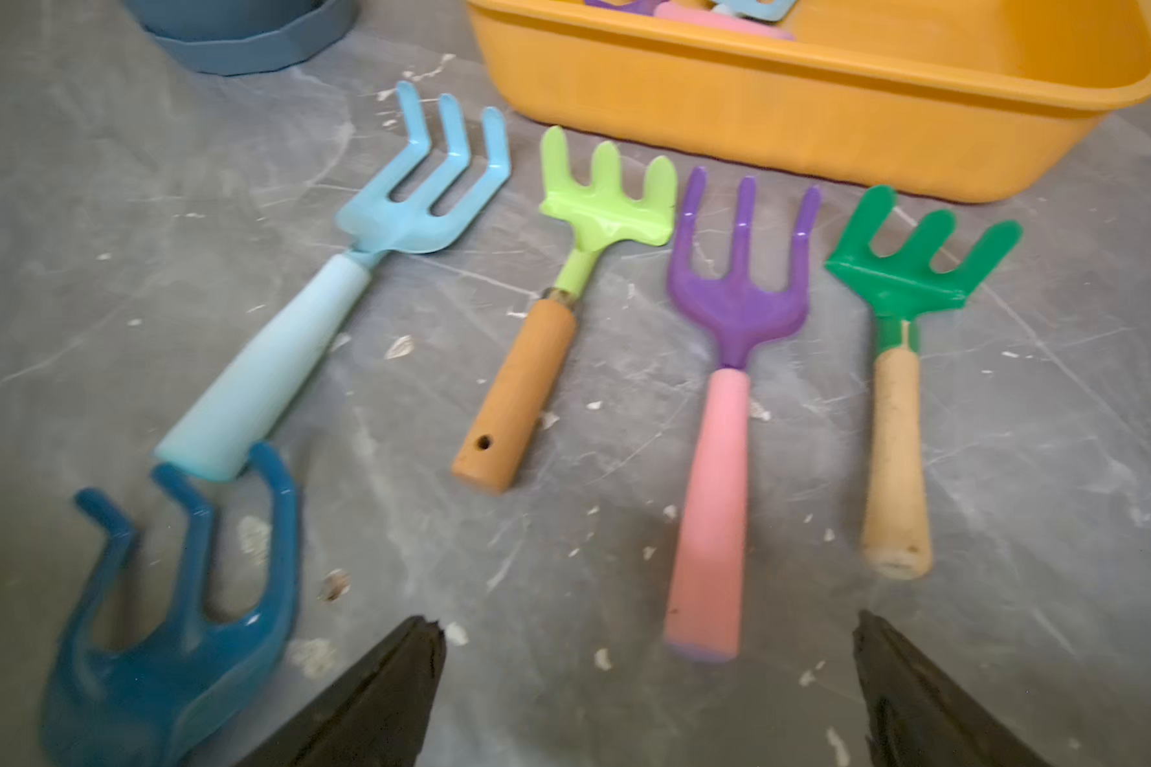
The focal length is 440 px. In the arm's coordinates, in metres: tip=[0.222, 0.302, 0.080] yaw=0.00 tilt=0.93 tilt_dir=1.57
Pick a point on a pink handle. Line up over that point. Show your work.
Pink handle: pixel (705, 591)
Spot straight below the gripper: (631, 633)
Error right in the picture ≈ 0.026 m
Error up in the picture ≈ 0.013 m
Picture right, in the arm's axes = (cos(yaw), sin(yaw)) = (cos(0.00), sin(0.00)) = (1.000, 0.000)
Picture up, in the arm's axes = (-sin(yaw), cos(yaw)) = (0.000, 1.000)
Move = error right × picture right + error up × picture up = 0.026 × (1.000, 0.000) + 0.013 × (0.000, 1.000) = (0.026, 0.013) m
Goal = tip + move = (0.222, 0.302) + (0.026, 0.013) = (0.248, 0.315) m
Length of the move = √(0.026² + 0.013²) = 0.029 m
Already lined up (within 0.02 m)? 0.029 ≥ 0.02, so no
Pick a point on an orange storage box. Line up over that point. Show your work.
Orange storage box: pixel (938, 98)
Spot straight below the gripper: (631, 633)
Error right in the picture ≈ 0.142 m
Error up in the picture ≈ 0.210 m
Picture right, in the arm's axes = (cos(yaw), sin(yaw)) = (cos(0.00), sin(0.00)) = (1.000, 0.000)
Picture up, in the arm's axes = (-sin(yaw), cos(yaw)) = (0.000, 1.000)
Move = error right × picture right + error up × picture up = 0.142 × (1.000, 0.000) + 0.210 × (0.000, 1.000) = (0.142, 0.210) m
Goal = tip + move = (0.222, 0.302) + (0.142, 0.210) = (0.364, 0.512) m
Length of the move = √(0.142² + 0.210²) = 0.254 m
Already lined up (within 0.02 m)? 0.254 ≥ 0.02, so no
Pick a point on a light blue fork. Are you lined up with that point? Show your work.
Light blue fork: pixel (230, 419)
Spot straight below the gripper: (631, 633)
Error right in the picture ≈ -0.161 m
Error up in the picture ≈ 0.069 m
Picture right, in the arm's axes = (cos(yaw), sin(yaw)) = (cos(0.00), sin(0.00)) = (1.000, 0.000)
Picture up, in the arm's axes = (-sin(yaw), cos(yaw)) = (0.000, 1.000)
Move = error right × picture right + error up × picture up = -0.161 × (1.000, 0.000) + 0.069 × (0.000, 1.000) = (-0.161, 0.069) m
Goal = tip + move = (0.222, 0.302) + (-0.161, 0.069) = (0.061, 0.371) m
Length of the move = √((-0.161)² + 0.069²) = 0.175 m
Lined up (within 0.02 m)? 0.175 ≥ 0.02, so no
